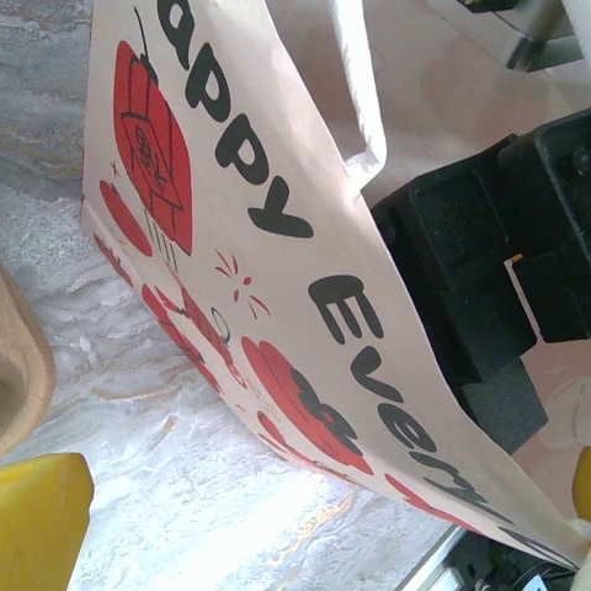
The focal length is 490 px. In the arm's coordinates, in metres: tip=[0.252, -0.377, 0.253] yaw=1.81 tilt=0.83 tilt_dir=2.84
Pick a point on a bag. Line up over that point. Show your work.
Bag: at (191, 70)
Where the gripper would land: (141, 432)
Offset right in the picture: about -0.033 m (measured in the arm's xy plane; from this camera angle, the point appears right of the landing spot)
Offset up in the picture: about 0.077 m
Picture right, in the arm's axes = (cos(yaw), sin(yaw)) = (cos(1.81), sin(1.81)) = (-0.237, 0.972)
Picture up, in the arm's axes = (-sin(yaw), cos(yaw)) = (-0.972, -0.237)
Move = offset right * picture right + offset up * picture up = -0.033 * (-0.237, 0.972) + 0.077 * (-0.972, -0.237) = (-0.067, -0.050) m
Goal = tip + move = (0.252, -0.377) + (-0.067, -0.050) = (0.185, -0.427) m
Length of the move = sqrt((-0.067)^2 + (-0.050)^2) = 0.084 m
Lined up to begin with (within 0.02 m)? 0.084 >= 0.02, so no
